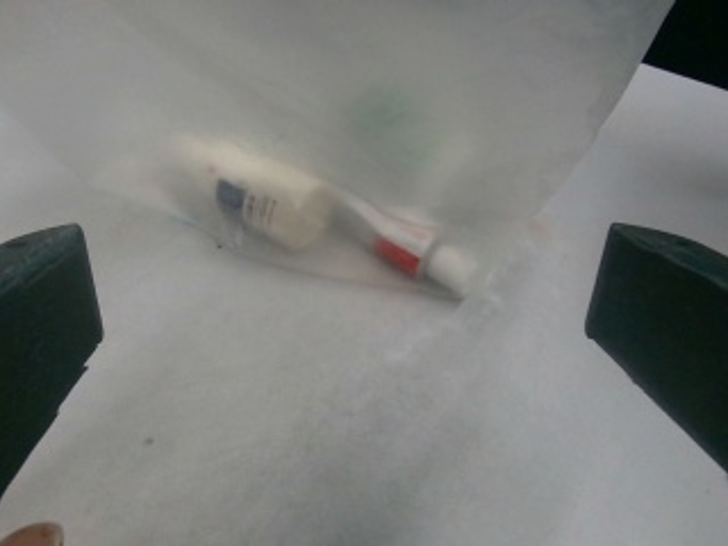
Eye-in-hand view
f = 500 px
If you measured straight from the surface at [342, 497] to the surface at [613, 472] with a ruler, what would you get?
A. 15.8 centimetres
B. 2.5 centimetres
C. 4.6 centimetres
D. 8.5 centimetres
D

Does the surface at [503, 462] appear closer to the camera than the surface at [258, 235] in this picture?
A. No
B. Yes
B

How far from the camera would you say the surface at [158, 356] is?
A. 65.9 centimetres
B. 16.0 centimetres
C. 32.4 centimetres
B

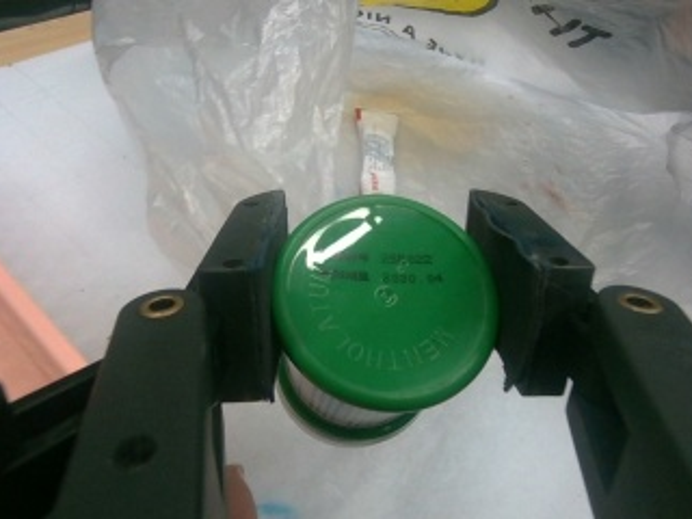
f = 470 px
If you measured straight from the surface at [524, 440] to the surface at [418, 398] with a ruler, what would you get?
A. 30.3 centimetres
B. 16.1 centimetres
B

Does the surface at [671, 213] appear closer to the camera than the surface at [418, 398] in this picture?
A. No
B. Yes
A

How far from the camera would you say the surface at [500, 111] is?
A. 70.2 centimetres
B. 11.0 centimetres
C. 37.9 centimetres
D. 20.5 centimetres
C

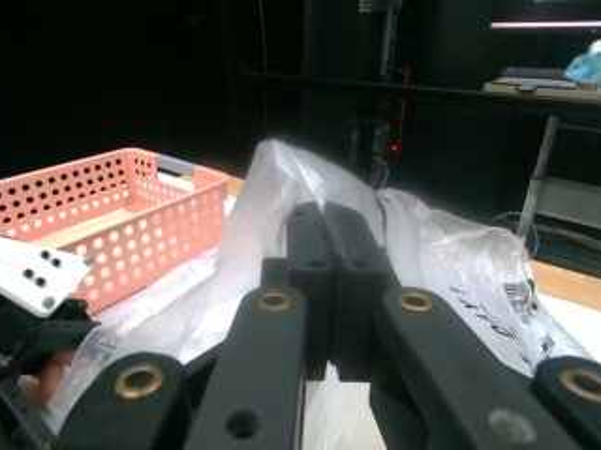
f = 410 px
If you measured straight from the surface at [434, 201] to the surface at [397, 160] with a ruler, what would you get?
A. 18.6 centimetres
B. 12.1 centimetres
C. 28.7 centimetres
C

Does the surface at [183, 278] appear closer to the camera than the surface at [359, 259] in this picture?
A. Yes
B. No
B

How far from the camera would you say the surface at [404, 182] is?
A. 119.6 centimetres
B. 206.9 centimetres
B

